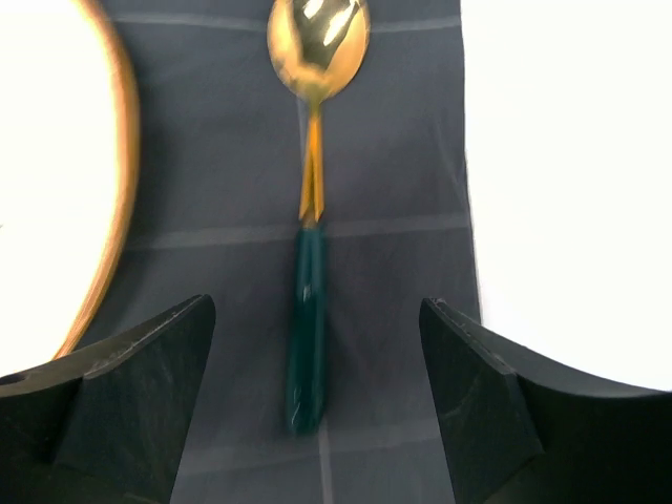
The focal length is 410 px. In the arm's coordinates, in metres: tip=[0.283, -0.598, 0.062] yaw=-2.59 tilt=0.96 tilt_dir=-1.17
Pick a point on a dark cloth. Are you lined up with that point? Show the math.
Dark cloth: at (399, 158)
Spot straight below the gripper: (310, 303)
Error right in the image ≈ 0.037 m
Error up in the image ≈ 0.060 m
Image right, in the arm's axes = (cos(yaw), sin(yaw)) = (cos(-2.59), sin(-2.59)) = (-0.852, -0.524)
Image up, in the arm's axes = (-sin(yaw), cos(yaw)) = (0.524, -0.852)
Move = error right × image right + error up × image up = 0.037 × (-0.852, -0.524) + 0.060 × (0.524, -0.852) = (0.000, -0.071) m
Goal = tip + move = (0.283, -0.598) + (0.000, -0.071) = (0.283, -0.669) m
Length of the move = √(0.000² + (-0.071)²) = 0.071 m
Lined up (within 0.02 m)? 0.071 ≥ 0.02, so no
